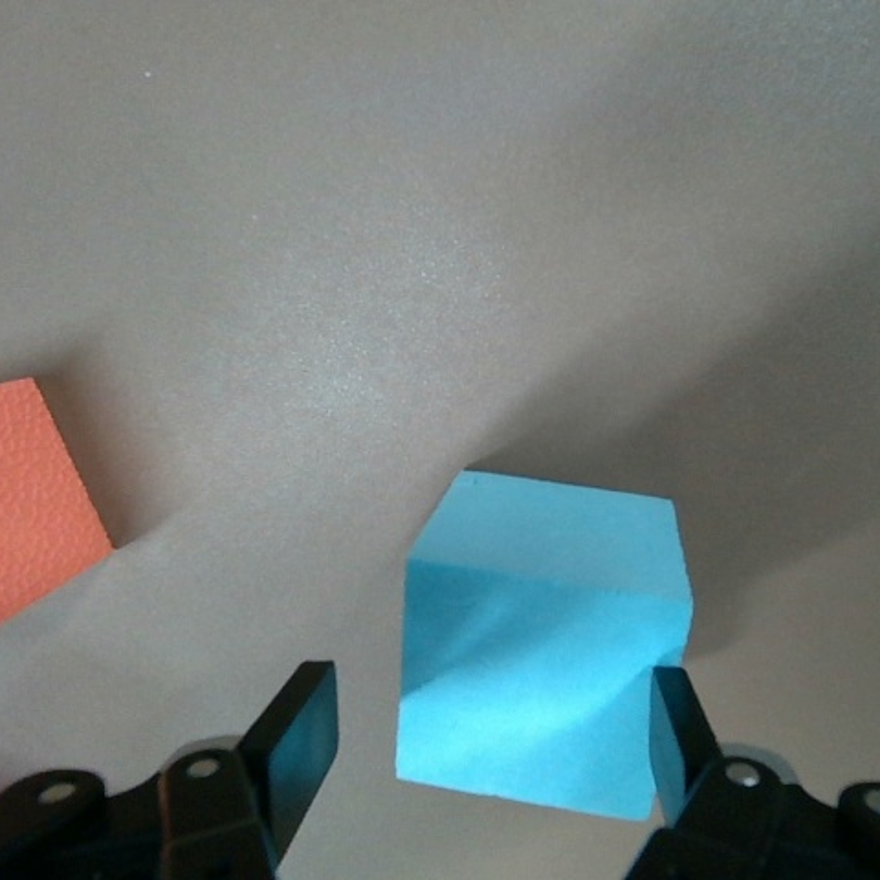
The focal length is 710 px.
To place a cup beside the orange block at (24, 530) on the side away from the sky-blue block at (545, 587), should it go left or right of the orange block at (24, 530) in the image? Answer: left
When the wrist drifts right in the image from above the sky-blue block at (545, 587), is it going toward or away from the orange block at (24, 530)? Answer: away from
